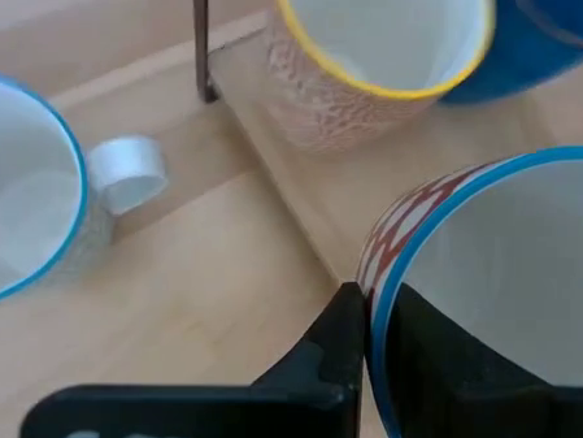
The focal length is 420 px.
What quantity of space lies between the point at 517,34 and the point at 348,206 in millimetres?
126

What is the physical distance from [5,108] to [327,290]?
0.656 feet

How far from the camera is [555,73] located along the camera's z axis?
0.200 metres

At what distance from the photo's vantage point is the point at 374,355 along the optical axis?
0.086m

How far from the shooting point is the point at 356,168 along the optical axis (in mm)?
260

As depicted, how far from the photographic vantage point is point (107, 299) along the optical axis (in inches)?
10.20

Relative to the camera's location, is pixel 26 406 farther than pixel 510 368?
Yes

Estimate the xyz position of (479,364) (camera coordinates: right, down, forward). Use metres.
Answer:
(0.029, 0.022, 0.062)

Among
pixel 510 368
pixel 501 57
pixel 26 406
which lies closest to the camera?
pixel 510 368

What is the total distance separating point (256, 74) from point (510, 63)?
0.141 m

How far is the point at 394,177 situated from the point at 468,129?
0.069 metres

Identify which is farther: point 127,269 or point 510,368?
point 127,269

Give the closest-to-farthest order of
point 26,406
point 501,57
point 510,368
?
point 510,368 < point 501,57 < point 26,406

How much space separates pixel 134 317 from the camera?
0.854ft

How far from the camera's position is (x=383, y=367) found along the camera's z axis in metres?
0.087

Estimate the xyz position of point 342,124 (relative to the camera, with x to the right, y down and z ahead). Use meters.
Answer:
(0.022, -0.041, 0.180)

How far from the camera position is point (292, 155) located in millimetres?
253

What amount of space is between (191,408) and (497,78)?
23.2cm

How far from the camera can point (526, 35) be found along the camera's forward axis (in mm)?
185

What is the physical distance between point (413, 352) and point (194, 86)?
25.8 cm

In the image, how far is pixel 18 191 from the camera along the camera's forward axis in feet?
0.809

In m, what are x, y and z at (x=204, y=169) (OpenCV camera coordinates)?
(-0.056, -0.032, 0.282)
